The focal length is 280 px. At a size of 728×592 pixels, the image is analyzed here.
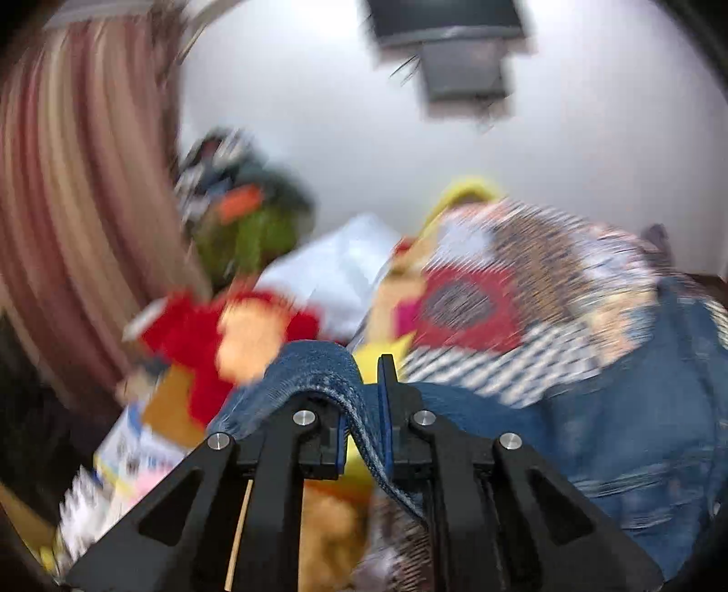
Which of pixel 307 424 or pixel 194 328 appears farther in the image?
pixel 194 328

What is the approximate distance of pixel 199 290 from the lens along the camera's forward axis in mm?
1413

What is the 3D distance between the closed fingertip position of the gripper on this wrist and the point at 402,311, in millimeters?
308

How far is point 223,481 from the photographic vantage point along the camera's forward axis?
0.172ft

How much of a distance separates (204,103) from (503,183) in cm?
191.0

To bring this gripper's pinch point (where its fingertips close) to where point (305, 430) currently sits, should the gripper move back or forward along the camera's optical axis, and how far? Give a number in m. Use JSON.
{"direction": "back", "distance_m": 0.057}

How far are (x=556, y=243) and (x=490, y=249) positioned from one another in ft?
0.472

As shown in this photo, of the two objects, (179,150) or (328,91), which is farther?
(179,150)

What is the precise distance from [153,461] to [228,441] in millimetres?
588

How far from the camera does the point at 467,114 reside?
1.039 m

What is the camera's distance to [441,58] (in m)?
0.861

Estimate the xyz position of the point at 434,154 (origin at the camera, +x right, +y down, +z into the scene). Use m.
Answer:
(0.338, -0.673, 1.205)

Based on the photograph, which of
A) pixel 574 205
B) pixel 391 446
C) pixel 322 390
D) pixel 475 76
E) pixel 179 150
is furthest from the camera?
pixel 179 150

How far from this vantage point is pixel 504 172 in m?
1.133

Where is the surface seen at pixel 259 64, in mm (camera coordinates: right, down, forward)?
(-606, -1318, 1119)

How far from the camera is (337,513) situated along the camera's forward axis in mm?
166

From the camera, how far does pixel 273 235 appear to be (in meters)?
1.454

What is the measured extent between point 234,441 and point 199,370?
373 mm

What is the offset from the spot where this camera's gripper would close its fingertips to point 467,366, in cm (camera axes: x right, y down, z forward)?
(11.1, 4.4, 15.0)

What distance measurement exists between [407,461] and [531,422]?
189 millimetres

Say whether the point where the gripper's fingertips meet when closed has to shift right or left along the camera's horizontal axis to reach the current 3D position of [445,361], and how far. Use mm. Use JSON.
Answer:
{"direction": "right", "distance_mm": 88}

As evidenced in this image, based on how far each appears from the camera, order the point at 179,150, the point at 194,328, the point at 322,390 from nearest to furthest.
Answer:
the point at 322,390 → the point at 194,328 → the point at 179,150

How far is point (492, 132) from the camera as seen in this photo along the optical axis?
1048 millimetres

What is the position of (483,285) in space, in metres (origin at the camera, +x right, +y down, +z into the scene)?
(0.190, -0.013, 0.416)

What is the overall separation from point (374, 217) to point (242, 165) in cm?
76.8

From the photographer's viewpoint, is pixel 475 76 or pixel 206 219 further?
pixel 206 219

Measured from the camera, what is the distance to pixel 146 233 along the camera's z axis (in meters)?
1.133
